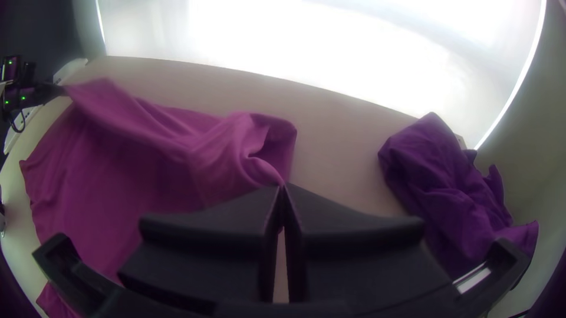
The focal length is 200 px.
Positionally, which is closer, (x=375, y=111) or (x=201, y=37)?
(x=375, y=111)

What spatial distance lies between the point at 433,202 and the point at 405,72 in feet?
1.364

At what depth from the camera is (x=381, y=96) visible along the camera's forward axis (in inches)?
21.33

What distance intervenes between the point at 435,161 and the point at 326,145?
6.13 inches

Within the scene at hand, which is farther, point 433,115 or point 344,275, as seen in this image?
point 433,115

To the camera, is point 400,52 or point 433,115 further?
point 400,52

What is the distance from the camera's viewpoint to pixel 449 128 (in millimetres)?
248

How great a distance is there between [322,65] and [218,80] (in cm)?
30.2

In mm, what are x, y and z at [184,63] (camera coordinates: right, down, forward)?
(-236, -169, 419)

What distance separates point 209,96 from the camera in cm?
33.5

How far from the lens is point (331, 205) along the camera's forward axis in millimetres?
63

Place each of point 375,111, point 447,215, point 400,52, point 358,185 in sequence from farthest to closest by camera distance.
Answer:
point 400,52 → point 375,111 → point 358,185 → point 447,215

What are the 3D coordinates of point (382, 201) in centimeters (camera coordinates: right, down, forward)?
(12.3, 8.2, 22.1)

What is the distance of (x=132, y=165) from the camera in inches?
8.18

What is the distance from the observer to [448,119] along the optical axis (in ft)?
1.616

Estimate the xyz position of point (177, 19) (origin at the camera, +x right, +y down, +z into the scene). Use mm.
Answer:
(-373, -408, 553)

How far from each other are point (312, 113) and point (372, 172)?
0.431 ft

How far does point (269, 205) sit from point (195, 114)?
24.0 cm

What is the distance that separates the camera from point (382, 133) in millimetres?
305

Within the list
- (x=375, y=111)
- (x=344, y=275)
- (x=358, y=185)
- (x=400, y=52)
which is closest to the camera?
(x=344, y=275)

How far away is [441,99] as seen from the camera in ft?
1.520

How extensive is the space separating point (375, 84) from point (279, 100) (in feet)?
1.096

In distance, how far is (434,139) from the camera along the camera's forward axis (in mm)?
232
